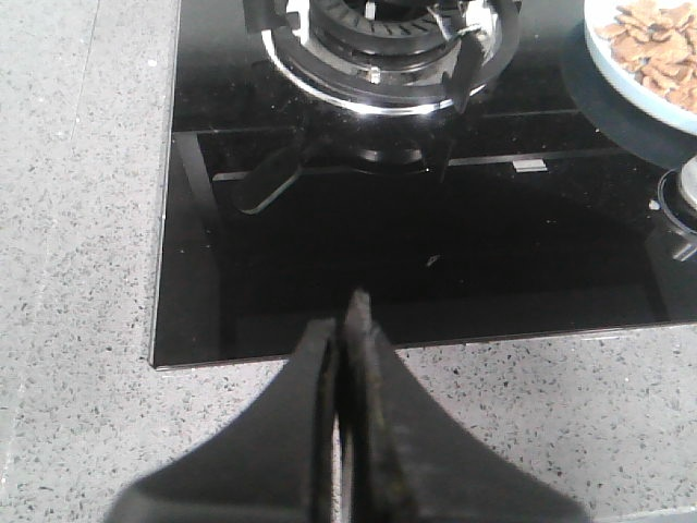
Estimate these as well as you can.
Would you say pixel column 174, row 110 is behind pixel column 346, row 425, depth-wise, from the camera's view?
Options: Yes | No
Yes
Does pixel column 328, row 342 appear deeper in the image than pixel column 567, row 304?
Options: No | Yes
No
Pixel column 173, row 341 and pixel column 408, row 124: which is further from the camera?
Options: pixel column 408, row 124 | pixel column 173, row 341
pixel column 408, row 124
